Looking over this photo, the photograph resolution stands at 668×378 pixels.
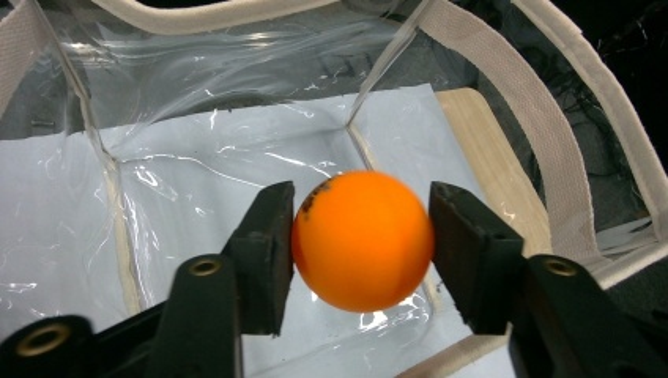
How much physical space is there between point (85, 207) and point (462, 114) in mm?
419

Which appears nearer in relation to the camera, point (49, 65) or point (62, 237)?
point (49, 65)

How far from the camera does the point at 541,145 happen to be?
21.7cm

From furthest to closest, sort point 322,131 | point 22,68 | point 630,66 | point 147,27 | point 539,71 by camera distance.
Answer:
point 630,66
point 322,131
point 539,71
point 22,68
point 147,27

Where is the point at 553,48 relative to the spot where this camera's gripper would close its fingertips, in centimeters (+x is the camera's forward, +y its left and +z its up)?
(7.7, -11.4, 8.5)

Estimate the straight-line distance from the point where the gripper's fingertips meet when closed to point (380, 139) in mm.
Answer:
273

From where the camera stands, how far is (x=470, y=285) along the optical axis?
2.89 inches

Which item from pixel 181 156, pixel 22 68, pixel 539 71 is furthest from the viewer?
pixel 181 156

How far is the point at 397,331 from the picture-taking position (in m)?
0.301

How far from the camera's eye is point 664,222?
0.465 feet

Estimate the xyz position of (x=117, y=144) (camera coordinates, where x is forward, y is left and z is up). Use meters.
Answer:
(0.296, 0.188, 0.038)

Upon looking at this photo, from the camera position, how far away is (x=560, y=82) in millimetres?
199

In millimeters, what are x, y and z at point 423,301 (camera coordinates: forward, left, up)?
(317, -83, -105)

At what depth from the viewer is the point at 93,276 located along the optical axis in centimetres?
26.0

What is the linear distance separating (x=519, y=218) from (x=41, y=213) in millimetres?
471

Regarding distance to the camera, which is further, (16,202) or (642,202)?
(16,202)

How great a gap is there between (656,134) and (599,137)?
172 millimetres

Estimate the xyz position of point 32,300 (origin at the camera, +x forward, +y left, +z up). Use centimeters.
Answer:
(24.6, 21.7, -8.1)

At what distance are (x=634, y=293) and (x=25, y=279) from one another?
62.57 inches

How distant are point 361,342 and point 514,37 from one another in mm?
252

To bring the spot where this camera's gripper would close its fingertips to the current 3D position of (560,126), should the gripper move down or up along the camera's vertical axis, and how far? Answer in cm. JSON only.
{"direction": "up", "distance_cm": 4.4}

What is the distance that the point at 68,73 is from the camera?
190 mm

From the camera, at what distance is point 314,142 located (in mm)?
351

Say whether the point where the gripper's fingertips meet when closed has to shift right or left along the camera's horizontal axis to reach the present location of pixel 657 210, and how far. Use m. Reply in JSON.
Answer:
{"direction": "right", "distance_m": 0.131}

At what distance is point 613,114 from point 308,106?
0.260m

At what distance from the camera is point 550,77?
7.96 inches

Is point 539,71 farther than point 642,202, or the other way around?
point 539,71
